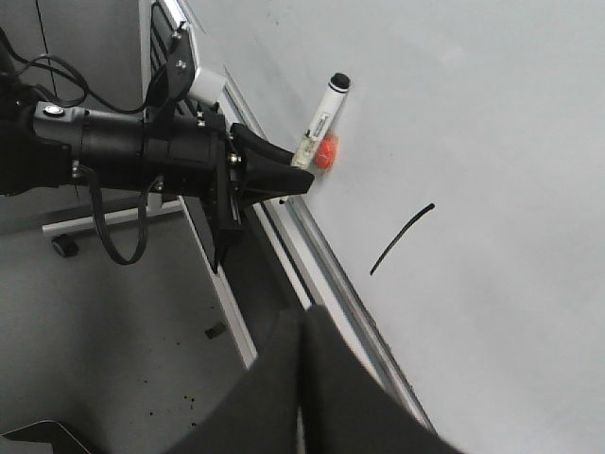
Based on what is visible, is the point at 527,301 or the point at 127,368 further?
the point at 127,368

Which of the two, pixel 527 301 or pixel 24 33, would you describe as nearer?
pixel 527 301

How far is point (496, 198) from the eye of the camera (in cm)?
24.4

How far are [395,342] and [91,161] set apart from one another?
0.257 meters

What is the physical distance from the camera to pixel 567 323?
224 millimetres

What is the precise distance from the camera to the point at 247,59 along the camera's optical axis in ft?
1.631

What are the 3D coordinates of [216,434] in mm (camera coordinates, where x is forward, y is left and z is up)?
(63, 12, -30)

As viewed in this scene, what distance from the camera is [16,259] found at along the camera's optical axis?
1.254m

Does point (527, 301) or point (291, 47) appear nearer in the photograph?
point (527, 301)

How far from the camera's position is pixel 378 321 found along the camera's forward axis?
1.233ft

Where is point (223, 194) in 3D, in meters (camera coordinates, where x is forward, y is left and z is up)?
(0.328, 0.059, 0.016)

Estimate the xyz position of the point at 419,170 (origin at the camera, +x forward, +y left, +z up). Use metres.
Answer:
(0.293, -0.071, 0.029)

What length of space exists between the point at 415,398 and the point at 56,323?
109.3cm

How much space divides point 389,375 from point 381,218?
13.1 centimetres

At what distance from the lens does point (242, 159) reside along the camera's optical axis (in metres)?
0.353

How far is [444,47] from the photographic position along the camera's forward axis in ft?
0.833

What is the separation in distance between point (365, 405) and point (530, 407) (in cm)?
22.8

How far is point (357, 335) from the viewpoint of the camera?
42.8 centimetres

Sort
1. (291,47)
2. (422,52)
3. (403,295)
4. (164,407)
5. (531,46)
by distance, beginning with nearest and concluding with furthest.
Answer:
(531,46), (422,52), (403,295), (291,47), (164,407)

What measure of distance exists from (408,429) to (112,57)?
1.010 metres

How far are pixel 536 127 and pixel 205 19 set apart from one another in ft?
1.585

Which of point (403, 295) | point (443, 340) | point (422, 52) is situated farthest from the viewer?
point (403, 295)

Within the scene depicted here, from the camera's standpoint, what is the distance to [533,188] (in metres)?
0.224
